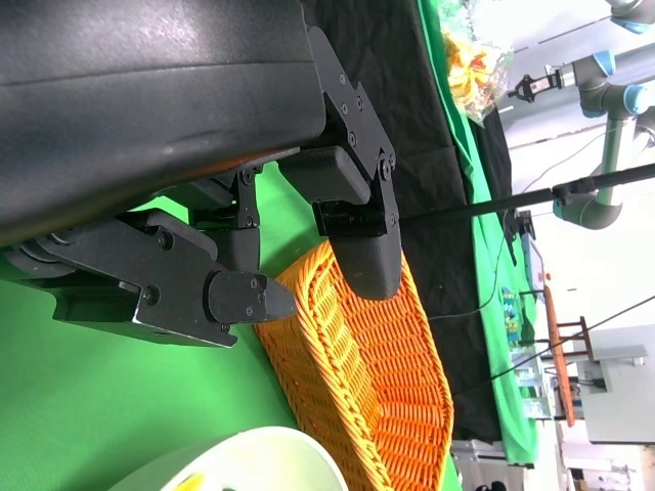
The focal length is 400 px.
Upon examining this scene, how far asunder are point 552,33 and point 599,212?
664 millimetres

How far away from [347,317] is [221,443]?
0.904 ft

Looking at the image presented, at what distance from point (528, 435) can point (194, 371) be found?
94.6cm

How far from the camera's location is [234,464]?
261 millimetres

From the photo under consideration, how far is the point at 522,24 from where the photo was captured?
1.412m

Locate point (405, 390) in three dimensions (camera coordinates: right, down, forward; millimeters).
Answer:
(86, 174, 480)

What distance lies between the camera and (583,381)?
4.481 ft

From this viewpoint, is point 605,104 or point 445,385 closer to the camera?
point 445,385

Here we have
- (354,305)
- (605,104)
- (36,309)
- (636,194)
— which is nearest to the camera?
(36,309)

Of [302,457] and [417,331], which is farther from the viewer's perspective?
[417,331]

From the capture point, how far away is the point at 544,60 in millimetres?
1386

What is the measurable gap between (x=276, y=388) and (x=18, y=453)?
0.627 feet

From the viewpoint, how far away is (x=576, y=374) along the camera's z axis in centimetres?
139.7

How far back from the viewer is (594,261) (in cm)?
168.4

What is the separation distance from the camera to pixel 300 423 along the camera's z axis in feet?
1.186

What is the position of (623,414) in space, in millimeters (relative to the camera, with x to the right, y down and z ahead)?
(885, 517, 1206)

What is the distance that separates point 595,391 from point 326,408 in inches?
54.11

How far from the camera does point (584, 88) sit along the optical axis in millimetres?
1110

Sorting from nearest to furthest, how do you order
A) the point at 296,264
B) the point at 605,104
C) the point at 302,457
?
the point at 302,457 → the point at 296,264 → the point at 605,104

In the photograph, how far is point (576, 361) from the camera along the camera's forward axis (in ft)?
4.733

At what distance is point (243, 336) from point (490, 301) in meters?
0.673

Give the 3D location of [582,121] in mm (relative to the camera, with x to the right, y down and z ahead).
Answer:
(939, -473, 1494)

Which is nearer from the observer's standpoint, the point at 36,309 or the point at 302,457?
the point at 36,309
